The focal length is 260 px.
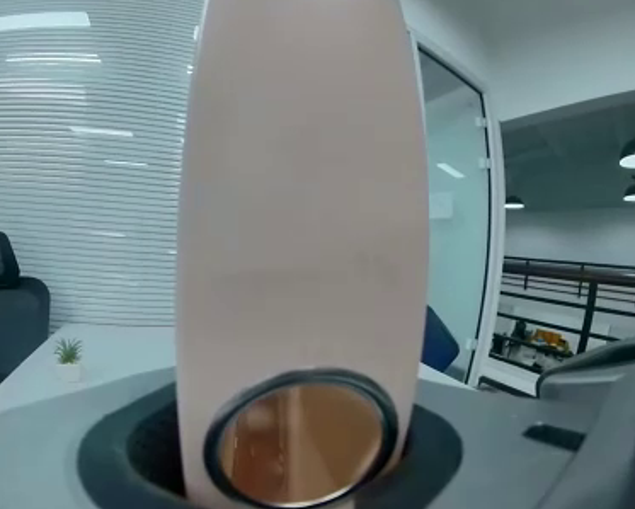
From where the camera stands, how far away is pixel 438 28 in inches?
55.65

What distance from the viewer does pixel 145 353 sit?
1.797 ft

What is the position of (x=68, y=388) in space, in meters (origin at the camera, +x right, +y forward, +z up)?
(-0.458, 0.322, -0.277)

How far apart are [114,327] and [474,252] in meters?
2.19

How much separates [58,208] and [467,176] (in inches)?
92.61

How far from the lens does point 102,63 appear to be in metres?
0.53

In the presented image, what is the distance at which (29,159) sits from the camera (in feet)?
1.49

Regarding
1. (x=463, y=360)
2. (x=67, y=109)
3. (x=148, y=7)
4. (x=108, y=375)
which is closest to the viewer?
(x=108, y=375)

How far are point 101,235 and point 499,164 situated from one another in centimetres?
253.4

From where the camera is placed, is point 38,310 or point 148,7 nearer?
point 38,310

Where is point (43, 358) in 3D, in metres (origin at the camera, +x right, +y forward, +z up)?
(-0.616, 0.368, -0.264)

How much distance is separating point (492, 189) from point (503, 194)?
0.10 meters

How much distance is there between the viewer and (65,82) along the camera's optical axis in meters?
0.47

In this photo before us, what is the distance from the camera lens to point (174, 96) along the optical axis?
2.228 ft

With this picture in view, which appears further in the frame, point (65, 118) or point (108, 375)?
point (65, 118)

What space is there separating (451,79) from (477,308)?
175.0 cm

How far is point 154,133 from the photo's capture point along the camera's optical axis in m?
0.66

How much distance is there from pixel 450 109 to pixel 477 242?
3.303 feet

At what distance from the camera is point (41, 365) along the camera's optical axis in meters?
0.35

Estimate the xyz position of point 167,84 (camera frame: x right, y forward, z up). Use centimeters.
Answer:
(-48.7, 66.1, 58.2)

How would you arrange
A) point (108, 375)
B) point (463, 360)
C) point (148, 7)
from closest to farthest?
1. point (108, 375)
2. point (148, 7)
3. point (463, 360)

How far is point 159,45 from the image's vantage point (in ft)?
2.04

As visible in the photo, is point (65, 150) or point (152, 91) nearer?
point (65, 150)
